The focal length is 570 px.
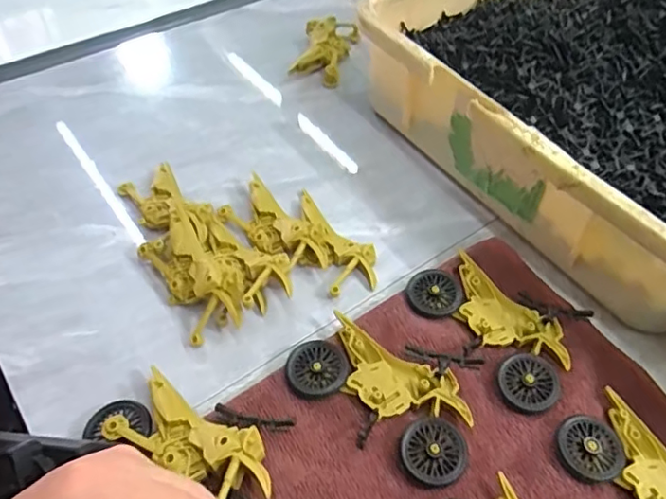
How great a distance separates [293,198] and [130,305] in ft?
0.494

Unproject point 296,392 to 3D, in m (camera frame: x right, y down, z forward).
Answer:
(-0.023, 0.088, 0.349)

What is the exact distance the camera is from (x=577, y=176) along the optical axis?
1.154 feet

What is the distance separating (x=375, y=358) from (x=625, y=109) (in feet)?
1.023

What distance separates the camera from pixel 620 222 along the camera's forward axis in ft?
1.114

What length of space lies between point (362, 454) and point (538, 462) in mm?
101

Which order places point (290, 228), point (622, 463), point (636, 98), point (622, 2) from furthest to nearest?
1. point (622, 2)
2. point (636, 98)
3. point (290, 228)
4. point (622, 463)

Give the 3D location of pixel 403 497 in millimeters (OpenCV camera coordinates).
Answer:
(39, 138, 315)

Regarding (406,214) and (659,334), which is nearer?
(659,334)

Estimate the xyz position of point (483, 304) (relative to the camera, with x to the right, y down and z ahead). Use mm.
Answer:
(103, 38, 388)

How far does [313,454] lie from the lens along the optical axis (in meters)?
0.328

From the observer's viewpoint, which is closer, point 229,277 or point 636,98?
point 229,277

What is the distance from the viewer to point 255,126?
0.524m

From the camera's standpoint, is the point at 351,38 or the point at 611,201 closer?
the point at 611,201

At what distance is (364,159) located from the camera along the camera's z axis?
492 millimetres

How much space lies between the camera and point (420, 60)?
0.429m

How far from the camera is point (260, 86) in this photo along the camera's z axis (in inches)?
21.86

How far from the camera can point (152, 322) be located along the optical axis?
389 millimetres

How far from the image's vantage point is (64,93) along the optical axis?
0.544m

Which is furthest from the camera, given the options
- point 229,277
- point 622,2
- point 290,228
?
point 622,2

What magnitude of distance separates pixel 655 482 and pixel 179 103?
0.477 meters

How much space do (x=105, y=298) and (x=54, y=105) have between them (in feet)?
0.767

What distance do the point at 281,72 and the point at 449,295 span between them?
30.6 centimetres
